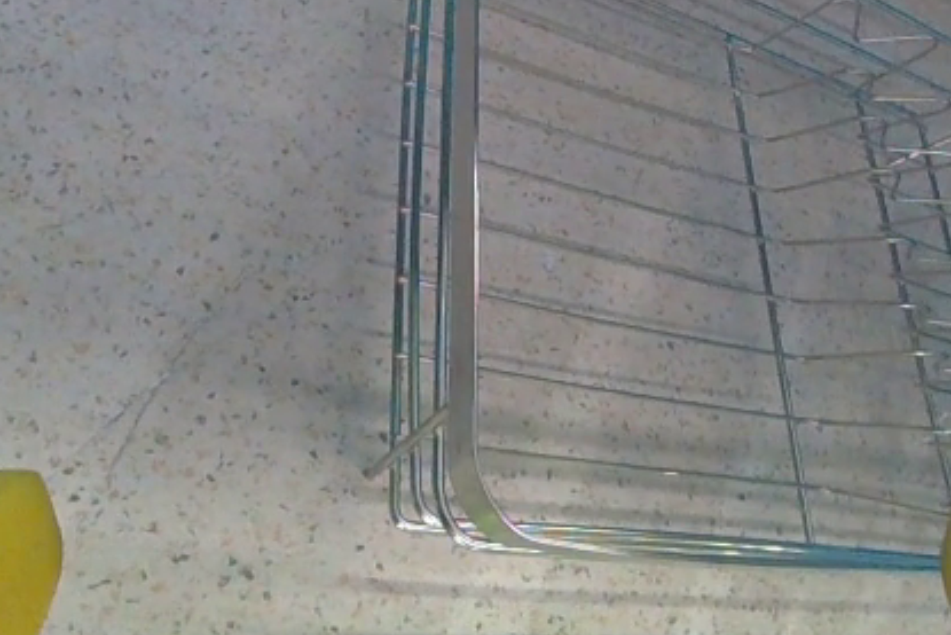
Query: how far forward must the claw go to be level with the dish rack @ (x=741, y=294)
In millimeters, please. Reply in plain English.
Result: The forward distance from the fingertips along the gripper's axis to the dish rack @ (x=741, y=294) is 322 millimeters.
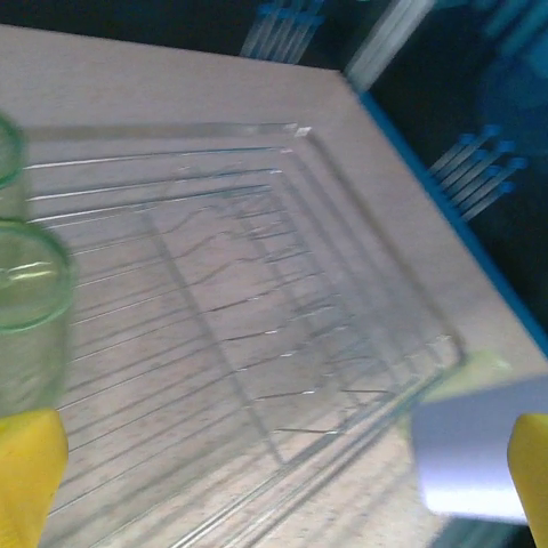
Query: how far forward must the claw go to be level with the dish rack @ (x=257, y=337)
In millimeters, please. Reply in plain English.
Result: The forward distance from the fingertips along the gripper's axis to the dish rack @ (x=257, y=337) is 305 millimeters.
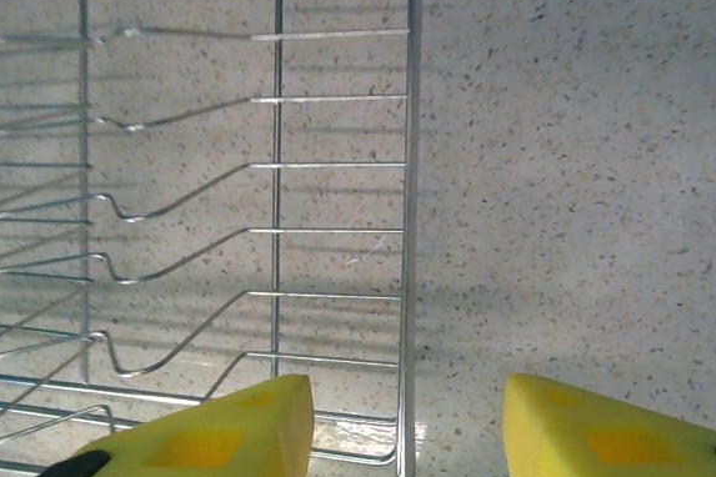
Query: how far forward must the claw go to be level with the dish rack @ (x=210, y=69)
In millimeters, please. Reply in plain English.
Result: The forward distance from the fingertips along the gripper's axis to the dish rack @ (x=210, y=69) is 204 millimeters.
